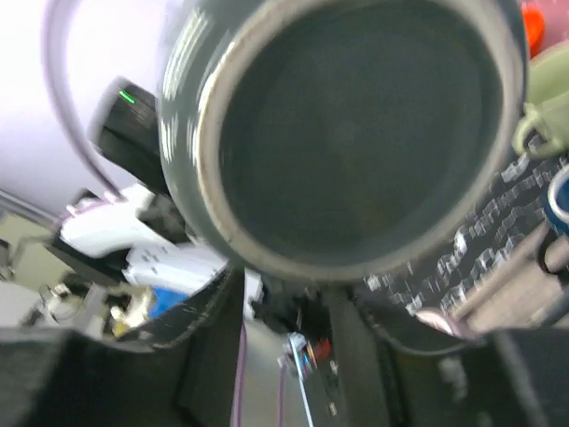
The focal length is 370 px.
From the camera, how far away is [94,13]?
0.590 metres

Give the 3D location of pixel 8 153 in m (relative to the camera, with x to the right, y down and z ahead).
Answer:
(-0.511, -0.111, 0.679)

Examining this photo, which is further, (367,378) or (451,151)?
(451,151)

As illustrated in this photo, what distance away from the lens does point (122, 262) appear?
1.674 feet

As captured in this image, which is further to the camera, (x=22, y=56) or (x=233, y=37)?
(x=22, y=56)

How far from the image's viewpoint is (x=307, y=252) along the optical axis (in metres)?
0.092

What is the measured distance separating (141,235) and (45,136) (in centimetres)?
43.4

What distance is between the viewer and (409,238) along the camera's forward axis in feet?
0.312

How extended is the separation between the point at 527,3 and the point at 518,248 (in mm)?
438

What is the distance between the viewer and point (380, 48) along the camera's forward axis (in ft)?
0.250

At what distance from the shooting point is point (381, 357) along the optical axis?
58 millimetres

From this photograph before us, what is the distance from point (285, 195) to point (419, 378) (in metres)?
0.050

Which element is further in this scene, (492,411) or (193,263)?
(193,263)

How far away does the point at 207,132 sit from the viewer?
75 millimetres

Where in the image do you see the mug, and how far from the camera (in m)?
(362, 130), 0.083 m

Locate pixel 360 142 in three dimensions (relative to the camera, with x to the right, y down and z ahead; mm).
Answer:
(18, -16, 84)

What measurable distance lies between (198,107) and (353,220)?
0.149 ft

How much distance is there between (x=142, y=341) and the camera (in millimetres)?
67
